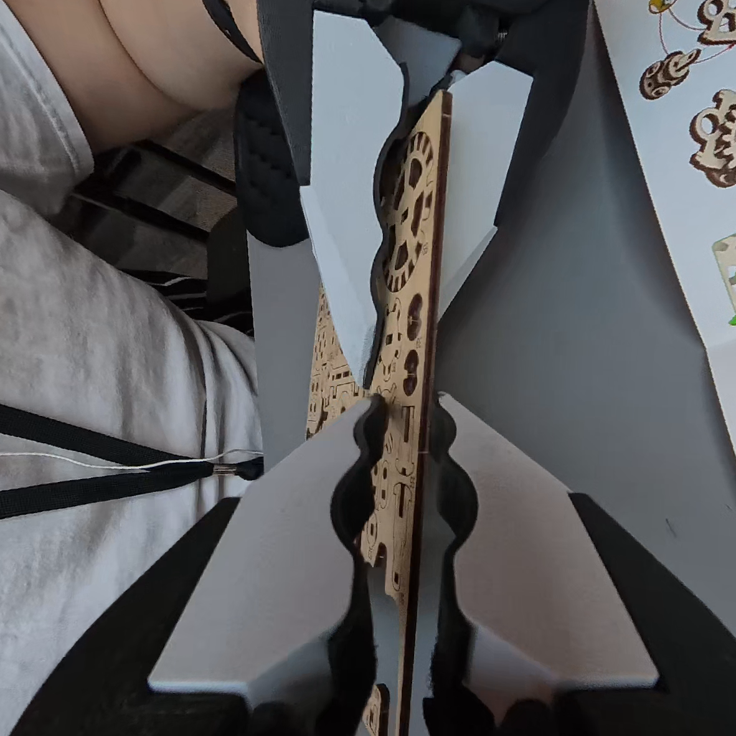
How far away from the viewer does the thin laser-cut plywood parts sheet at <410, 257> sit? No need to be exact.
roughly 149 millimetres
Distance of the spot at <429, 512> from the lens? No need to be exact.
roughly 220 millimetres
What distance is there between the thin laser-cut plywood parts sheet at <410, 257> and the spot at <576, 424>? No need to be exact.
roughly 89 millimetres
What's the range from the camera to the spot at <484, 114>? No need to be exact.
roughly 154 millimetres
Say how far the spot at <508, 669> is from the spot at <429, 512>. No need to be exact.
roughly 163 millimetres
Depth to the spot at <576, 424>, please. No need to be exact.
roughly 180 millimetres
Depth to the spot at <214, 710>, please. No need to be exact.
roughly 57 millimetres
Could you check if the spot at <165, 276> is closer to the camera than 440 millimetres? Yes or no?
no
